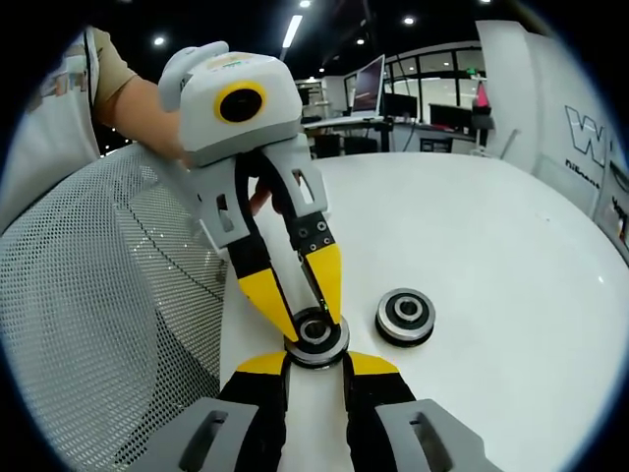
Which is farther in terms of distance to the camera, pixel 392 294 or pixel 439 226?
pixel 439 226

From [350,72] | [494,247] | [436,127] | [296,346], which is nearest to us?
[296,346]

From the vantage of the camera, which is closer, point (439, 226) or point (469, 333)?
point (469, 333)

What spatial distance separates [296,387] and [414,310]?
0.303 feet

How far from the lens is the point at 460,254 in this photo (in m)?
0.189

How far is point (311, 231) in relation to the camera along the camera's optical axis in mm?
120

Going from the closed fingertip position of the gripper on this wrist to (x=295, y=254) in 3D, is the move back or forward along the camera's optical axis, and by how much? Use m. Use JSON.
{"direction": "forward", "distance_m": 0.092}

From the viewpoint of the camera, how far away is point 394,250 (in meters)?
0.206

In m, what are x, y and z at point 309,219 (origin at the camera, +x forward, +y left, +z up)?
(0.121, 0.005, 0.017)

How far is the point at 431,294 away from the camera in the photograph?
0.511 ft

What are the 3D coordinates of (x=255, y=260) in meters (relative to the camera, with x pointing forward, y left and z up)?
(0.113, 0.035, -0.006)

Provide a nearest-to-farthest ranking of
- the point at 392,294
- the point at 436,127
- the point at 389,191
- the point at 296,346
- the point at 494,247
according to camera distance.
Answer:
1. the point at 296,346
2. the point at 392,294
3. the point at 494,247
4. the point at 389,191
5. the point at 436,127

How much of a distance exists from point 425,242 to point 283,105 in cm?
19.9

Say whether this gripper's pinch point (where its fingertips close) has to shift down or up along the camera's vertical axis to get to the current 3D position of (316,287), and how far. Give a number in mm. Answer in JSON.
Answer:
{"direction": "up", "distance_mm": 39}

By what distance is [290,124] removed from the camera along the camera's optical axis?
0.093 m

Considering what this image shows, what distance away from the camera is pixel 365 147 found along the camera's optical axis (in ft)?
7.192

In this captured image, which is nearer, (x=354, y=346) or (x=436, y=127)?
(x=354, y=346)

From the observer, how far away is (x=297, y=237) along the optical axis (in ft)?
0.392

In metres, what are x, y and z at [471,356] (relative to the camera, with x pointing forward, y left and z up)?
(0.104, -0.111, -0.077)

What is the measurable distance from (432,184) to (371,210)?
7.41 inches

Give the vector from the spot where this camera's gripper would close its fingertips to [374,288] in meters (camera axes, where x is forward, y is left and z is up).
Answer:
(0.044, -0.045, 0.029)

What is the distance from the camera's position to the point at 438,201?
291 mm

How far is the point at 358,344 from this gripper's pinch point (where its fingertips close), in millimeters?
25

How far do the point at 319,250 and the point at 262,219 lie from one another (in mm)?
190

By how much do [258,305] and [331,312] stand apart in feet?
0.141

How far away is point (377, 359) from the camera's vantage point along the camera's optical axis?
0.296ft

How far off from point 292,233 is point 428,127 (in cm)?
224.4
